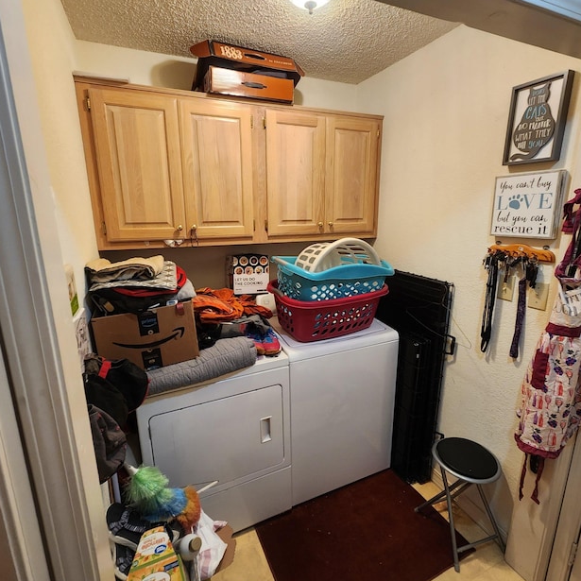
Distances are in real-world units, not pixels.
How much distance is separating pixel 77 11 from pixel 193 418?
1.82m

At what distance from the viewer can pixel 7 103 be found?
41 centimetres

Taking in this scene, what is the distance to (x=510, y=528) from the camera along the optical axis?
1426 millimetres

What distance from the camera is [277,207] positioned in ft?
6.06

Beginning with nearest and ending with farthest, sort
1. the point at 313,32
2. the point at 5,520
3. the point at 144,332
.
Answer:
1. the point at 5,520
2. the point at 144,332
3. the point at 313,32

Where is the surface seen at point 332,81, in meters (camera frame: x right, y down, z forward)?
(0.28, -1.40, 2.11)

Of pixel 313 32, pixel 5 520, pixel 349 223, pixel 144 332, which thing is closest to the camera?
pixel 5 520

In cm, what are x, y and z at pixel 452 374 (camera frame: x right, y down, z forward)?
(89, 46, 174)

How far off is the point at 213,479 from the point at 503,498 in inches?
54.3

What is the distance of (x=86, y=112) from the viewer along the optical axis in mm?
1441

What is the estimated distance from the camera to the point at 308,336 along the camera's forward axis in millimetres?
1625

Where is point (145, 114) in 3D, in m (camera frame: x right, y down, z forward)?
(-0.69, -0.85, 1.53)

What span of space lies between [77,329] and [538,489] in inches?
72.6

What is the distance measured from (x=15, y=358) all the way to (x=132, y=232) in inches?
50.1

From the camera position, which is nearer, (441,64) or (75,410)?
(75,410)

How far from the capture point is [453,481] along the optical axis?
70.3 inches

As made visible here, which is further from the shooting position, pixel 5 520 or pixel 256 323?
pixel 256 323

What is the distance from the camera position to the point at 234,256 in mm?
2039

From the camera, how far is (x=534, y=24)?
698 millimetres

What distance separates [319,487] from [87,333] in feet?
4.74

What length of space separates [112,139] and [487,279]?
1.87 meters

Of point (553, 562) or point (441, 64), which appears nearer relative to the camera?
point (553, 562)

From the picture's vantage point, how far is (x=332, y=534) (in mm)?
1615
